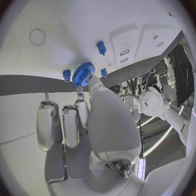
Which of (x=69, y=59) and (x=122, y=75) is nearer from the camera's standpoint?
(x=69, y=59)

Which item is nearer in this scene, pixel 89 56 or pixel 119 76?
pixel 89 56

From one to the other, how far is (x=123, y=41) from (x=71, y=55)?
104 millimetres

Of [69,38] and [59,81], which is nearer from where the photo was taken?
[69,38]

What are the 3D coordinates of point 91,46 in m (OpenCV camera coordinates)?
(-0.012, -0.077, 0.096)

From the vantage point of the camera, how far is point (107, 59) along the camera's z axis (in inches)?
5.94

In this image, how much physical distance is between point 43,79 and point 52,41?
0.117 meters

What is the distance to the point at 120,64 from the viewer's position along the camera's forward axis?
0.593 feet

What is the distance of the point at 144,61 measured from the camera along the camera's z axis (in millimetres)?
206

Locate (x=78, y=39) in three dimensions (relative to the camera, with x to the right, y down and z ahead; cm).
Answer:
(-2.9, -7.3, 7.3)

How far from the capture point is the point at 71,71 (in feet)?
0.490

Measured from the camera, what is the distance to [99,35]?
3.02 inches

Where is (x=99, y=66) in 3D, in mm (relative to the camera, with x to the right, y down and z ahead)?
(7, -79, 177)

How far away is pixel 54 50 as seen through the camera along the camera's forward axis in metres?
0.067

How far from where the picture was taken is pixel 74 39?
0.070 m

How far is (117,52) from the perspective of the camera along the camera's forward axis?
121mm

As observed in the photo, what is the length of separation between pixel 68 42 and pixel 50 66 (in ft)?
0.206

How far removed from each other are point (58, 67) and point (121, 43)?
14.2 cm

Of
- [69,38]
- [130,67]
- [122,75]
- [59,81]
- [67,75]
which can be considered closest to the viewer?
[69,38]

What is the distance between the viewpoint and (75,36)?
6.6 cm

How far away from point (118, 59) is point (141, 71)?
0.358 meters

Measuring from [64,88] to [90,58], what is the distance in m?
0.202

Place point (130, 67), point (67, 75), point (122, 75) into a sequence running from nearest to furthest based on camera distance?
point (67, 75) < point (130, 67) < point (122, 75)
